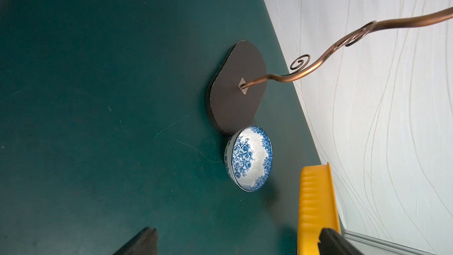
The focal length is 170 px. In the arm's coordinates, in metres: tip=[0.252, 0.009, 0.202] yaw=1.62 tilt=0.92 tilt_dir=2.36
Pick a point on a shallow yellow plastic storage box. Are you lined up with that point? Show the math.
Shallow yellow plastic storage box: pixel (317, 212)
Where the gripper would land if it went straight down: (142, 192)
Error right in the picture ~ 0.223 m
Error up in the picture ~ -0.041 m
Picture right, in the arm's axes = (cos(yaw), sin(yaw)) = (cos(1.62), sin(1.62)) = (-0.049, 0.999)
Picture up, in the arm's axes = (-sin(yaw), cos(yaw)) = (-0.999, -0.049)
Move = error right * picture right + error up * picture up = 0.223 * (-0.049, 0.999) + (-0.041) * (-0.999, -0.049) = (0.030, 0.225) m
Target = tip + move = (0.252, 0.009) + (0.030, 0.225) = (0.282, 0.234) m
Length of the move = sqrt(0.030**2 + 0.225**2) = 0.227 m
Lined up (within 0.02 m)? 0.227 >= 0.02, so no
